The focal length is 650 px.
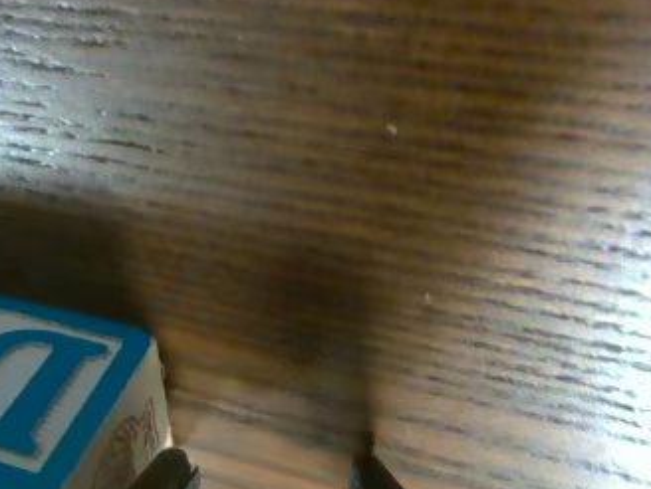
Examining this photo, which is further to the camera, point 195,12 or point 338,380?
point 338,380

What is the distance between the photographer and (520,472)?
0.089 metres

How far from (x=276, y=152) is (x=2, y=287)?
0.052 metres

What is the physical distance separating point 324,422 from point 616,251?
0.046 metres

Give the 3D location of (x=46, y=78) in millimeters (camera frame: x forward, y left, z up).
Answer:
(69, 31, 18)

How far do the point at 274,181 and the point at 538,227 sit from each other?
0.027m

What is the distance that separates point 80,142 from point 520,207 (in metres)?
0.049

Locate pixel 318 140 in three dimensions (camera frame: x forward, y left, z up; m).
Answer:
(0.067, 0.001, 0.011)

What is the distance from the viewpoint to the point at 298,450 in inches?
3.87

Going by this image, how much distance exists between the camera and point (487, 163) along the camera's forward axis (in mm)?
64

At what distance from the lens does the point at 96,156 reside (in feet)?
0.243

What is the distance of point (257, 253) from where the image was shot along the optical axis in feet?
0.253

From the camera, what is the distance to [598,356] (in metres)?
0.074

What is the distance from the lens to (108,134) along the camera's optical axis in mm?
71

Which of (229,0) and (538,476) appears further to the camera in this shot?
(538,476)

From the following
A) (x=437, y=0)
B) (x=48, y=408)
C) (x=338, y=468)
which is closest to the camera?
(x=437, y=0)

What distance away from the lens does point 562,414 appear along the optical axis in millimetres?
81

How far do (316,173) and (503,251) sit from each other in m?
0.021

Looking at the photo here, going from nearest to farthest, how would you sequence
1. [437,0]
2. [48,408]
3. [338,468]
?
[437,0]
[48,408]
[338,468]

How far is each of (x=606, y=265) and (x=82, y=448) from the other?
61mm

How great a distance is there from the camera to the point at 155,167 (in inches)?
2.88

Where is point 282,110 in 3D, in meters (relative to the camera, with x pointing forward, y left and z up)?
(0.065, 0.004, 0.013)

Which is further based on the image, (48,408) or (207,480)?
(207,480)
